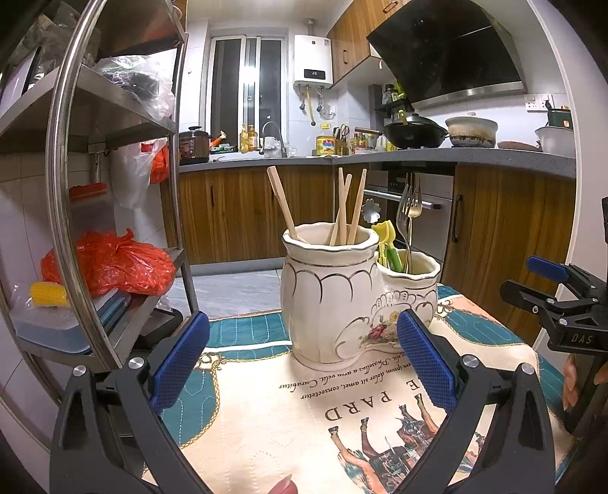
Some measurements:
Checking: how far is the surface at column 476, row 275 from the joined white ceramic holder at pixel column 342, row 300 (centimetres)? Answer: 59.1 cm
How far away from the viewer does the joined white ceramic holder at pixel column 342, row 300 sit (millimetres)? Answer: 176 mm
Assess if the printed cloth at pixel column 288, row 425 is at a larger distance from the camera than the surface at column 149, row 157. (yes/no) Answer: No
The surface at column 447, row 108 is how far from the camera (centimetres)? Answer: 103.6 cm
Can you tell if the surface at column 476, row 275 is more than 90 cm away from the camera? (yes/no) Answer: No
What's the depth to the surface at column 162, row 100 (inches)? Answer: 15.9 in
